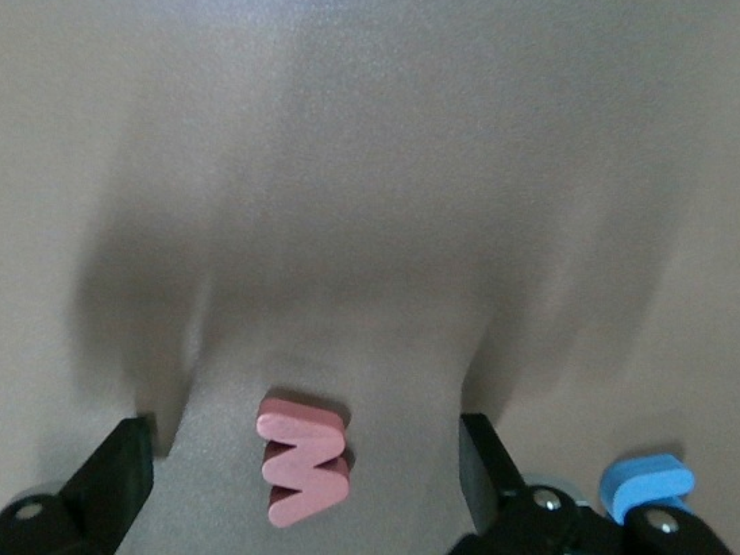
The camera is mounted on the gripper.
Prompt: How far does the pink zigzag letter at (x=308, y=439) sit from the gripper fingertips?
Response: 0.022 m

